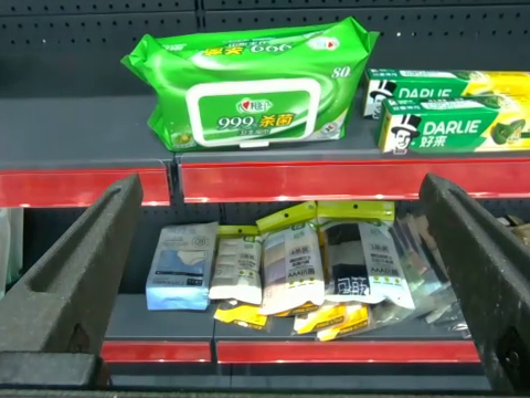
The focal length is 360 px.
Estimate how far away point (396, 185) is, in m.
0.35
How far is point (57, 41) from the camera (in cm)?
56.9
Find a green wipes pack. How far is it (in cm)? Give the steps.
Position in the image: (254, 87)
Endpoints: (248, 31), (258, 146)
Apparent size = sqrt((258 - 248)^2 + (146 - 31)^2) = 115 px
Physical size ≈ 10.1 cm
Depth = focal length * physical size / apparent size = 360 * 10.1 / 115 = 31.6 cm
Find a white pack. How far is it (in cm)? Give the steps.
Position in the image: (236, 285)
Endpoints: (214, 265), (260, 265)
Apparent size = 260 - 214 = 46 px
Physical size ≈ 9.0 cm
Depth = focal length * physical size / apparent size = 360 * 9.0 / 46 = 70.4 cm
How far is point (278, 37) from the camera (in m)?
0.32
